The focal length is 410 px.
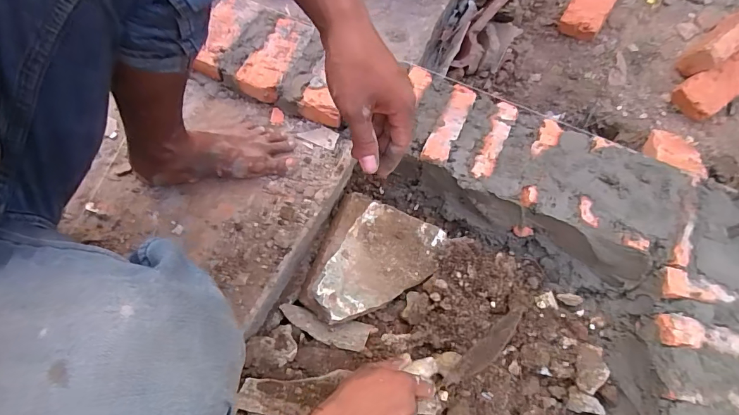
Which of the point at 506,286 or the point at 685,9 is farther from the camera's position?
the point at 685,9

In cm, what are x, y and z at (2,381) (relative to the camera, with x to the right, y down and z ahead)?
(-14.9, 7.1, 16.8)

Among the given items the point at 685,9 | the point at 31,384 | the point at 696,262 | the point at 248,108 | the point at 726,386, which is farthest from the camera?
the point at 685,9

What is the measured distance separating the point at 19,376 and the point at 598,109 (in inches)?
37.85

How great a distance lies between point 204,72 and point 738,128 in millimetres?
1015

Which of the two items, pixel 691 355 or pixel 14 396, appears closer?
pixel 14 396

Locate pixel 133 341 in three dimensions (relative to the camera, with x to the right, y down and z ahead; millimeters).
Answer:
(-104, 59, 181)

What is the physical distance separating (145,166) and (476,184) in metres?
0.489

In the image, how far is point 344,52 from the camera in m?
0.332

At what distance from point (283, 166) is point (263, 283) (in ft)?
0.610

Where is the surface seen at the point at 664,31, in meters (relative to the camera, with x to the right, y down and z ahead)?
(0.608, -0.362, 0.851)

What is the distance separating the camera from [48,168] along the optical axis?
38.1 cm

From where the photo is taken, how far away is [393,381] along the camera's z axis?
0.469 meters

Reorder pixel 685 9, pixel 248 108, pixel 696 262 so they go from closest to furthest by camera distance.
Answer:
pixel 696 262 < pixel 248 108 < pixel 685 9

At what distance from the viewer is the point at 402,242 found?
2.162 feet

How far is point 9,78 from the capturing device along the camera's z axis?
311mm

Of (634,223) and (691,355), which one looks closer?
(691,355)

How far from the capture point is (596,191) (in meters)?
0.614

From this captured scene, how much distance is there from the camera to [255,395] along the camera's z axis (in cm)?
54.0

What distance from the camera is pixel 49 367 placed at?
16.8 centimetres

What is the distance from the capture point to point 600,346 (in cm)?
62.9

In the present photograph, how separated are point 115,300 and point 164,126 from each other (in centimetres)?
38.5

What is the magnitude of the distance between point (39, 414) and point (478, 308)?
0.532 m
